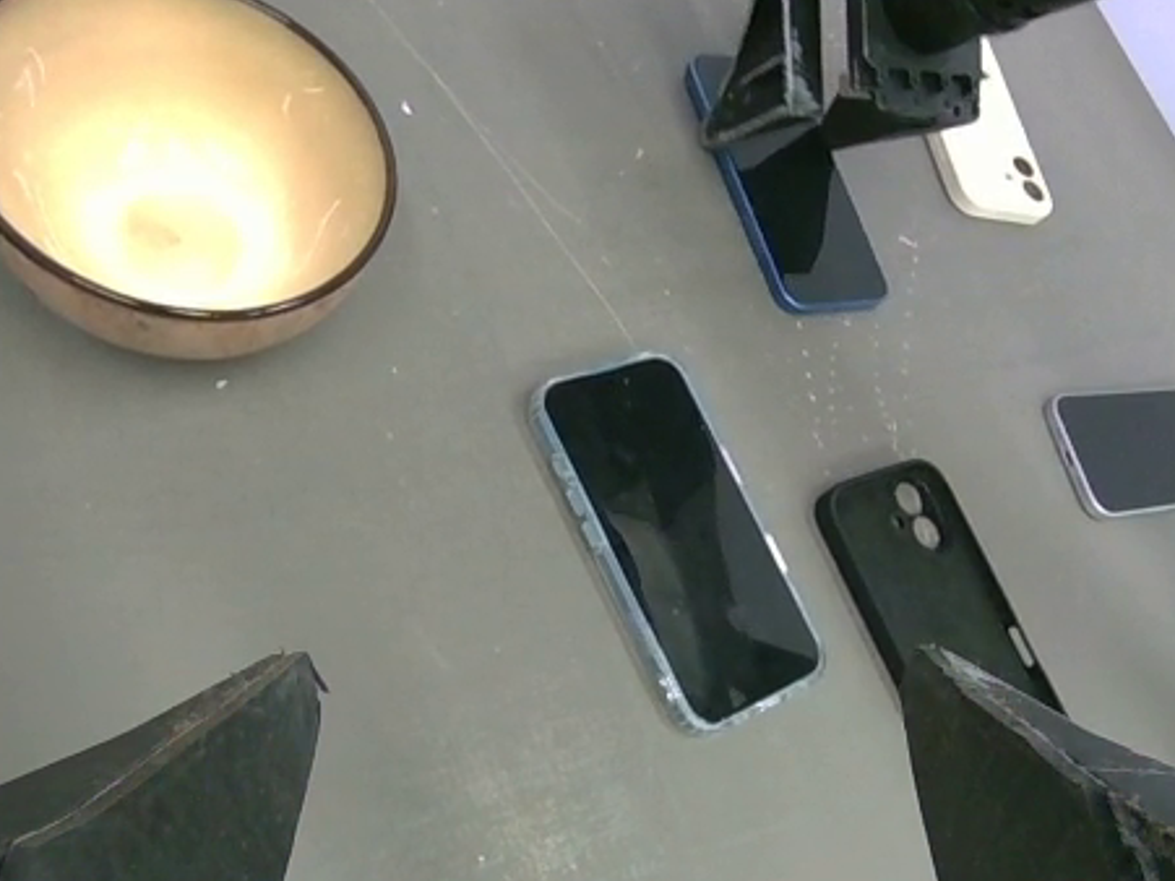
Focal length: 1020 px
The segment joining the case located at (931, 577) and the pale-rimmed phone located at (678, 540) has a length of 0.131 m.
The length of the pale-rimmed phone located at (678, 540) is about 0.148 m.
